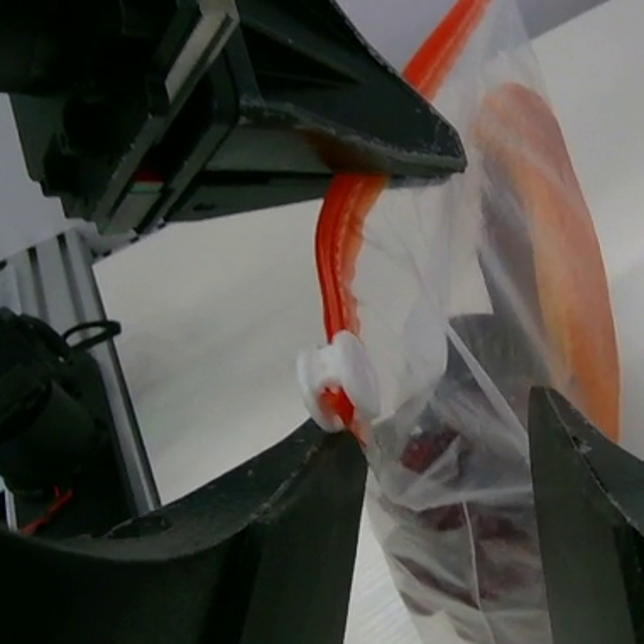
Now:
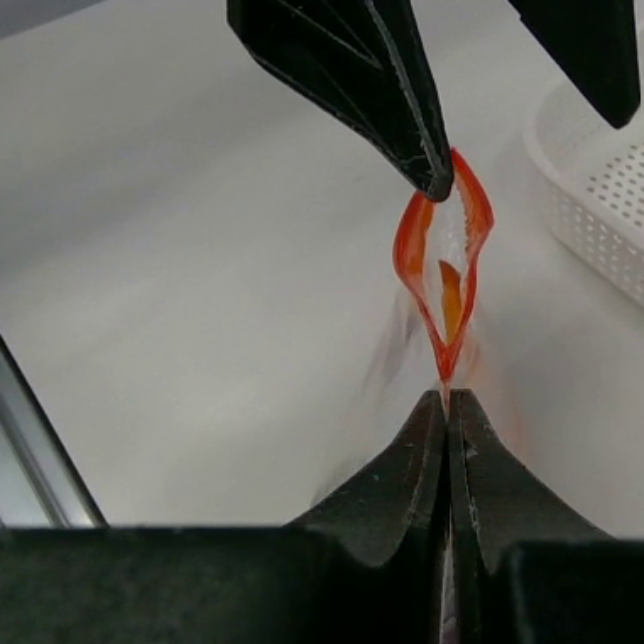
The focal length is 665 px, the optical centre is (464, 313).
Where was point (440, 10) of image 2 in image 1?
[632, 132]
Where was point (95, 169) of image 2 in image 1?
[271, 327]
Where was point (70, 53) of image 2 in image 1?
[261, 211]
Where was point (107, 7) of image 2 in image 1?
hidden
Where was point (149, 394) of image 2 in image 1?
hidden
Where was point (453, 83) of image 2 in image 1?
out of view
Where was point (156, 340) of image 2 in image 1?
hidden
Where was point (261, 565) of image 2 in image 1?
on the gripper
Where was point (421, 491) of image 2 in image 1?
on the gripper
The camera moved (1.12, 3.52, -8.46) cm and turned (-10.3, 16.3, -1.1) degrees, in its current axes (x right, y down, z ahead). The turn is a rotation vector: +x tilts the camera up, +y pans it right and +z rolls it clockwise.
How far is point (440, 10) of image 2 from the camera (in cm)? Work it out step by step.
In image 1: (632, 132)
Lens distortion: small
With the camera's turn undone = (632, 132) rotated by (10.3, -16.3, 1.1) degrees = (448, 5)
Disparity in x = 448 − 440 = 8 px, too small to triangulate
Estimated depth ≈ 64.7 cm
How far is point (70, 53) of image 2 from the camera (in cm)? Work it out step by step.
In image 1: (261, 211)
Lens distortion: too large to triangulate
Estimated depth ≈ 59.6 cm
